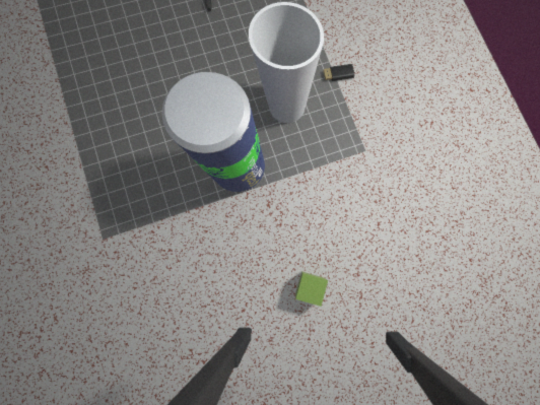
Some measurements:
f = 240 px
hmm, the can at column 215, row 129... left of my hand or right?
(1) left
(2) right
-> 1
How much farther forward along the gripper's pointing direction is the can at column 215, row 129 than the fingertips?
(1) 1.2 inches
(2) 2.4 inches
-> 1
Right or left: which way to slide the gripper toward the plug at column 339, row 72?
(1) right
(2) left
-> 1
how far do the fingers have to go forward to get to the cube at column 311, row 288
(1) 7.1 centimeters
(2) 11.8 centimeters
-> 2
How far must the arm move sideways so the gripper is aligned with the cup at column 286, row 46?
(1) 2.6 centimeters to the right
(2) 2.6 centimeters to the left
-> 2
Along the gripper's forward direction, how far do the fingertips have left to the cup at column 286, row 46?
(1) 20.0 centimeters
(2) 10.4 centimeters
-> 2
